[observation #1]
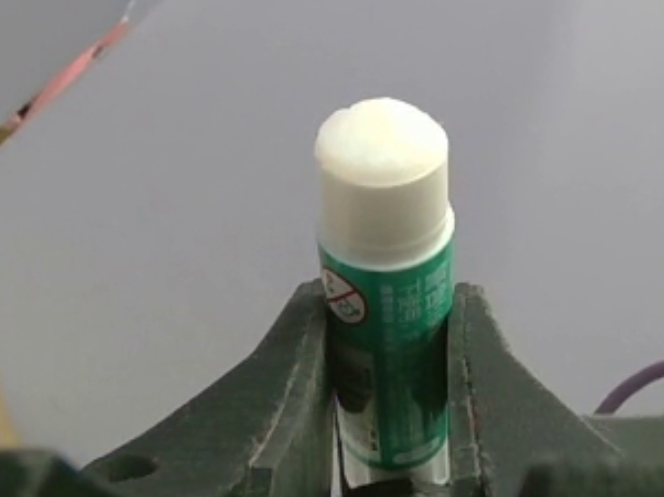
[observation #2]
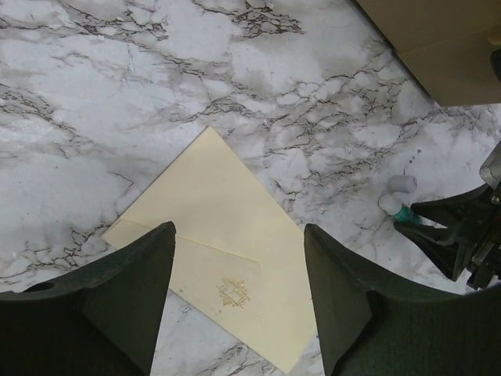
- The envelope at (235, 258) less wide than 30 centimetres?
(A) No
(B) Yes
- (B) Yes
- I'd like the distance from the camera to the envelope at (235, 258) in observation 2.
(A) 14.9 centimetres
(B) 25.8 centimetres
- (B) 25.8 centimetres
